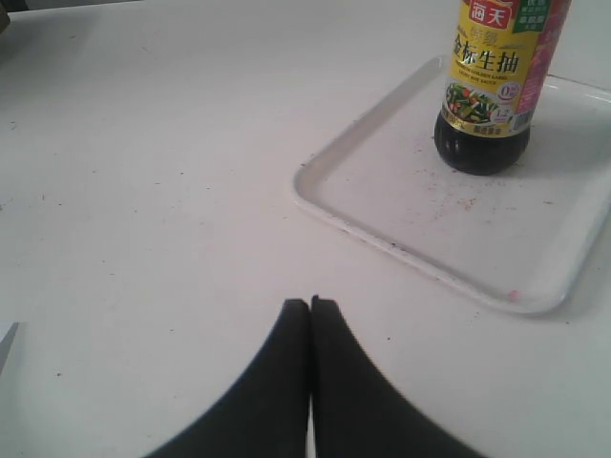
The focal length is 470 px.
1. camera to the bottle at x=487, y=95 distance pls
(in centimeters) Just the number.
30.0
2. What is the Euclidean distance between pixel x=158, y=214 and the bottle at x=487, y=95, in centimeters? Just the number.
23.9
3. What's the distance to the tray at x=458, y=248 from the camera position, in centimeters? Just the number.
30.2
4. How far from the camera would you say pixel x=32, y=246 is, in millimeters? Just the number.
324
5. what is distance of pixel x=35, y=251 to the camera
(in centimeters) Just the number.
32.1
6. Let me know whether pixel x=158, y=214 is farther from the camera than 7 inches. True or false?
True
